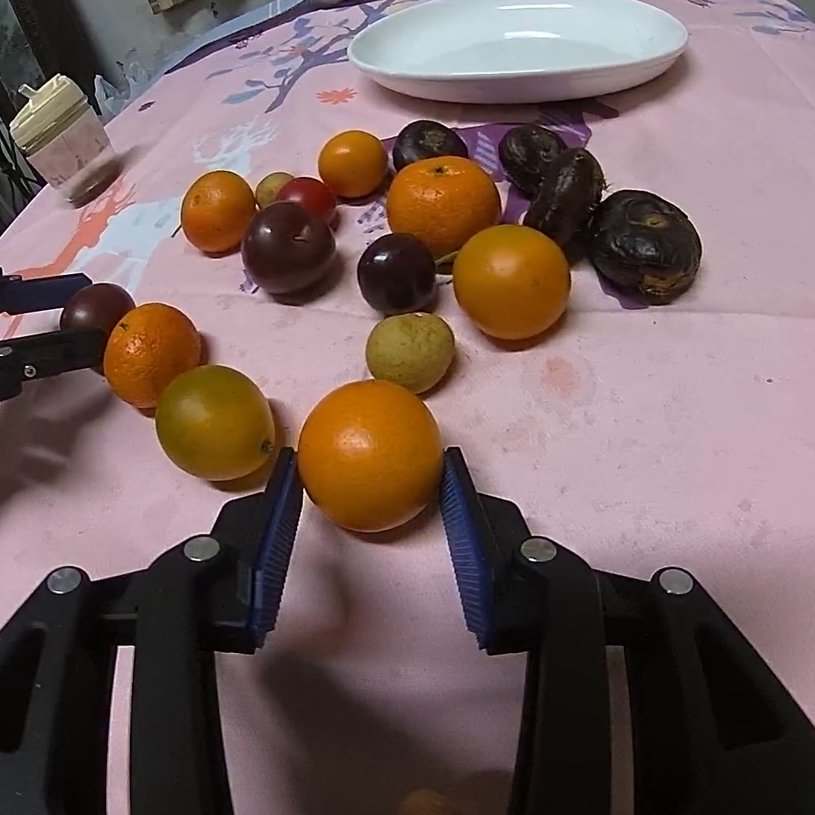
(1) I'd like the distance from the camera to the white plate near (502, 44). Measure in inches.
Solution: Approximately 13 in
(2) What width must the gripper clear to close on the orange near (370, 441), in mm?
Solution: Approximately 35 mm
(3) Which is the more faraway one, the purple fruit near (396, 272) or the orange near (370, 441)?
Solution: The purple fruit
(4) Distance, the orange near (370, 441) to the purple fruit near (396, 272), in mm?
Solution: Approximately 70 mm
